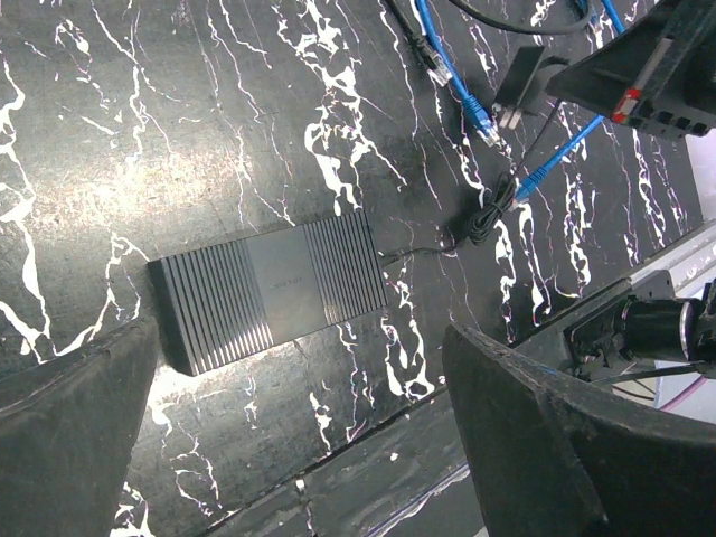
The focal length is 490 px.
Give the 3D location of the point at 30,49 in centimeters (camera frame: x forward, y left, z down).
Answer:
(23.4, 17.1, -11.5)

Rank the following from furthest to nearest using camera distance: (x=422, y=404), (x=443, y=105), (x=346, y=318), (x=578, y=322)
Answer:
(x=578, y=322), (x=443, y=105), (x=422, y=404), (x=346, y=318)

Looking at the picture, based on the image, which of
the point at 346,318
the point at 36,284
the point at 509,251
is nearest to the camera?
the point at 36,284

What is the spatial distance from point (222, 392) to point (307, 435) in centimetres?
6.7

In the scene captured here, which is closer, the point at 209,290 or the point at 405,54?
the point at 209,290

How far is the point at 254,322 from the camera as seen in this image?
0.889 ft

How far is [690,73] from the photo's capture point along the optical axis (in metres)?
0.295

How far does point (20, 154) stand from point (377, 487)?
308 mm

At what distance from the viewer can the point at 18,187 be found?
22.8cm

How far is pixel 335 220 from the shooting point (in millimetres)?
305

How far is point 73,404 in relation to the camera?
0.090 m

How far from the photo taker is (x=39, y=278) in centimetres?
23.1

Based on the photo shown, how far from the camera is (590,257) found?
512mm

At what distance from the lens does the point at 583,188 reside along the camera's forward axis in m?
0.512

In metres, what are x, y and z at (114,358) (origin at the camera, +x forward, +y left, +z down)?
(0.111, 0.059, 0.022)

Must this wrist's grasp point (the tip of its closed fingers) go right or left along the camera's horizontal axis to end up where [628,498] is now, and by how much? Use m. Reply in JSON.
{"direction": "right", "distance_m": 0.055}

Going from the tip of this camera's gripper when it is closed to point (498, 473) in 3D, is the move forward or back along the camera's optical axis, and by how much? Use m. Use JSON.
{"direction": "back", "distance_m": 0.037}

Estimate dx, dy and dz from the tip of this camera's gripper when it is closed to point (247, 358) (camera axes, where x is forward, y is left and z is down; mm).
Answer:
(146, 50, 37)

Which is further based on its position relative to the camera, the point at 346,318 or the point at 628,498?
the point at 346,318

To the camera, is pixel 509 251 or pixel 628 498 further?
pixel 509 251

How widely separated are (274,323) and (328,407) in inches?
3.24

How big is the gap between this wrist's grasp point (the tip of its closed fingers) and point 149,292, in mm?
152

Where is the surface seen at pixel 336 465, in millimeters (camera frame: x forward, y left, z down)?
(330, 15, 135)

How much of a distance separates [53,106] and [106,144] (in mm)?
32

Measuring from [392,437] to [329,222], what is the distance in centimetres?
16.8

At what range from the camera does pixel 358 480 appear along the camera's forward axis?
1.112 ft

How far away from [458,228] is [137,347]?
319mm
